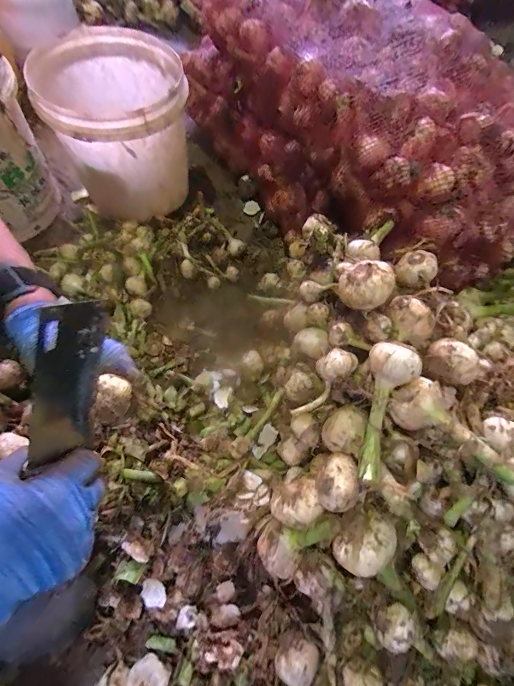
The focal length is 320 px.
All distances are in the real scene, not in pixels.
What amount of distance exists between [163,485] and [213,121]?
75.7 cm

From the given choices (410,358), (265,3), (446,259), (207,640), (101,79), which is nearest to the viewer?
(410,358)

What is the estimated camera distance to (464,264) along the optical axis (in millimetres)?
470

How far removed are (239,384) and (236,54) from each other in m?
0.60

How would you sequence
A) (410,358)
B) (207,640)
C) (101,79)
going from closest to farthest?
1. (410,358)
2. (207,640)
3. (101,79)

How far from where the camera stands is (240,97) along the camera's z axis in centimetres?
64.6

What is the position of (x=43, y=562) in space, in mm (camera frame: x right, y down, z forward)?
(-141, 145, 215)

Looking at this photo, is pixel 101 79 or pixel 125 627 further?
pixel 101 79

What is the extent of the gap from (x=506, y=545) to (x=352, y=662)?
0.22 metres

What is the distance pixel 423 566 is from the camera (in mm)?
383

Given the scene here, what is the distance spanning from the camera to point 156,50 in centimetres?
59.6

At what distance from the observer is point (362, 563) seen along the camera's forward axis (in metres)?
0.33

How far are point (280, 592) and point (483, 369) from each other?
0.38 meters

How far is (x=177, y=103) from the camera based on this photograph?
55.1 cm

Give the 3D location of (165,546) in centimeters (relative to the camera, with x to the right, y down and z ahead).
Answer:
(-12.1, 26.8, 42.8)

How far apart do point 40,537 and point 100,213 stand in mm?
644

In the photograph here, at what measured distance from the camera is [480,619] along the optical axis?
0.37 metres

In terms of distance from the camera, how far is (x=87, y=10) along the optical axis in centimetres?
97.9

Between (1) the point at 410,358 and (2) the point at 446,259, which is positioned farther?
(2) the point at 446,259

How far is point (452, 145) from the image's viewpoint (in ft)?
1.42

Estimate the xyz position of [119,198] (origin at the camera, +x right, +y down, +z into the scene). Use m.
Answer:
(-0.274, -0.288, 0.646)

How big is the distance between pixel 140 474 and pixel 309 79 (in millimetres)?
613

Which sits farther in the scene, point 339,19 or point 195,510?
point 339,19
